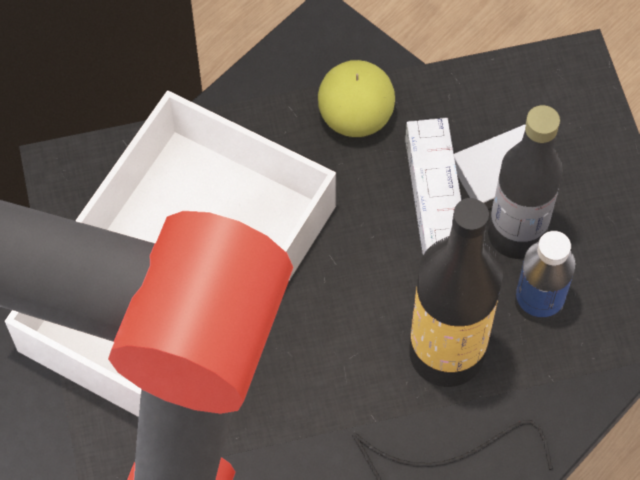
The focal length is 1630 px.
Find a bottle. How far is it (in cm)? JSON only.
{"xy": [527, 186], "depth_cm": 156.1}
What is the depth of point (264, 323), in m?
0.988
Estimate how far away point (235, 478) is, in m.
1.585
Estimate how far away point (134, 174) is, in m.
1.703
